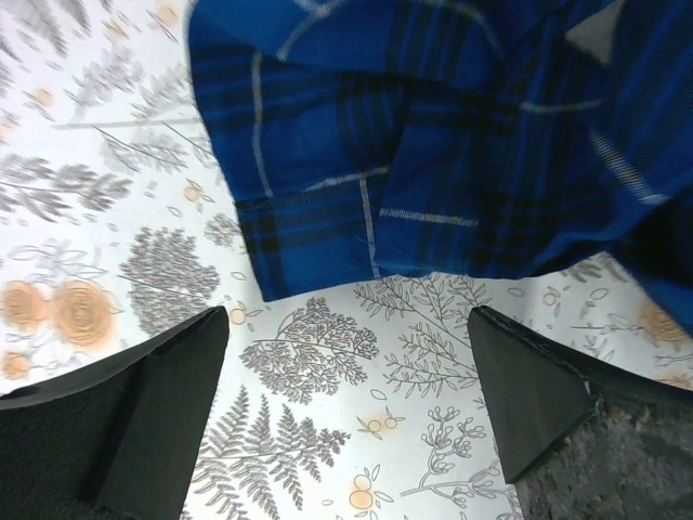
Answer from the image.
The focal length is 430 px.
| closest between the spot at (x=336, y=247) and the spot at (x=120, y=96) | the spot at (x=336, y=247) |
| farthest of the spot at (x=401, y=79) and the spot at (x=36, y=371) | the spot at (x=36, y=371) |
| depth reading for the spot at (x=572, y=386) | 8 cm |
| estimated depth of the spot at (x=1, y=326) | 26 cm |
